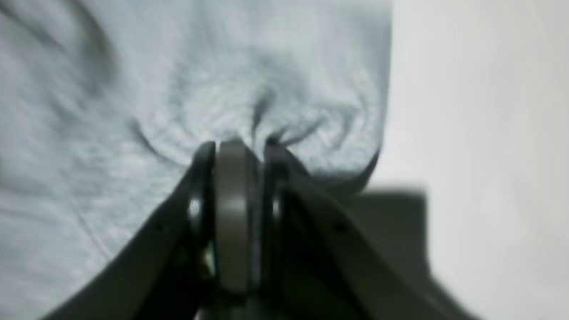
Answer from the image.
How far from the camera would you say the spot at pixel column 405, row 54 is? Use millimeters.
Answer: 149
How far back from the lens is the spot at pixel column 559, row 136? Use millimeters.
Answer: 148
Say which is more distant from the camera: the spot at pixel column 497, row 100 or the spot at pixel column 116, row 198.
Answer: spot at pixel column 497, row 100
